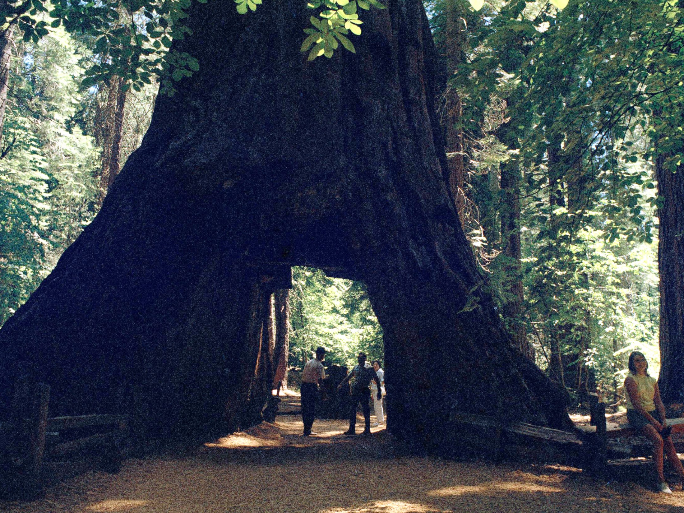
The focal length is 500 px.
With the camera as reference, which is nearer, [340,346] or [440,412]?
[440,412]

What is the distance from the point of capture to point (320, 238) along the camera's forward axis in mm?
10848

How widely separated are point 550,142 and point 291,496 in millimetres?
5646

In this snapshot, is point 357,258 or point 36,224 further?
point 36,224

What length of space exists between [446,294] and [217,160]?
4.49 meters

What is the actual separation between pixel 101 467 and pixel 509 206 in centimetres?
663

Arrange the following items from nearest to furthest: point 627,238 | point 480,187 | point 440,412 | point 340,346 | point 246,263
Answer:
point 627,238, point 440,412, point 246,263, point 480,187, point 340,346

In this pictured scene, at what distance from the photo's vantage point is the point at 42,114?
18669 millimetres

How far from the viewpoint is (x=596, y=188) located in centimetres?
640

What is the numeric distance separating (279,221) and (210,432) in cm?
430

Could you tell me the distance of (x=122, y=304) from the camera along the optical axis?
321 inches

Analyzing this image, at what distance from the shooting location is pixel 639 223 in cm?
607

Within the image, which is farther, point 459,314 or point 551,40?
point 459,314

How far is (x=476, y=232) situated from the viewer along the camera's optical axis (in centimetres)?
1351

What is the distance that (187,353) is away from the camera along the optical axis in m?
8.81

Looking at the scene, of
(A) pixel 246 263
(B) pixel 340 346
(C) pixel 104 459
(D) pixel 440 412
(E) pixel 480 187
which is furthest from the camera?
(B) pixel 340 346

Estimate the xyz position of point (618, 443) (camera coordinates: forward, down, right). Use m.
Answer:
(6.64, 2.57, 3.82)

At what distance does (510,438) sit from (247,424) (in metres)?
6.32

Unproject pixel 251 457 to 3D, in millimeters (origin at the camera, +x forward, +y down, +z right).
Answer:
(8656, 3473, -1549)

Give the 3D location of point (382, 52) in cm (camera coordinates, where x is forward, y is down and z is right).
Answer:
(973, -403, 81)

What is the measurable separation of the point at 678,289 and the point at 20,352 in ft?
38.0

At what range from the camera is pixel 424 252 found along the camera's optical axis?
8.83m

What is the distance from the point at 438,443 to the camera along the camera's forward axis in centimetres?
800
